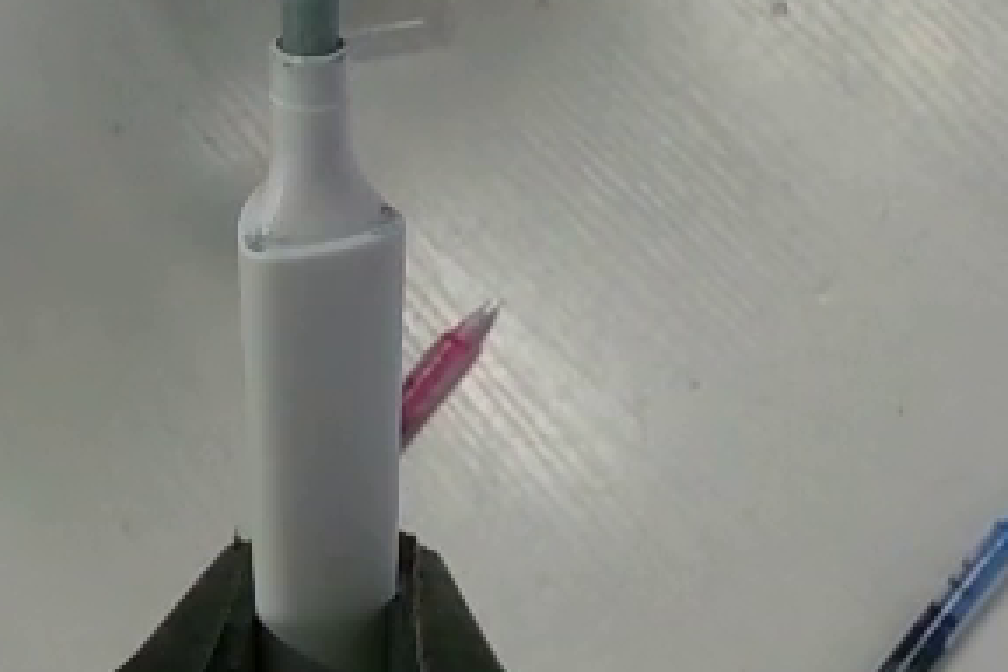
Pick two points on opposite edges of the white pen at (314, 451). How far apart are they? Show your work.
Real span ≈ 1.3 cm
Endpoints: (250, 451), (397, 451)
Apparent span = 397 - 250 = 147 px
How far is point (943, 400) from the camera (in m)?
0.33
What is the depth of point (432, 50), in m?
0.39
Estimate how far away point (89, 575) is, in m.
0.45
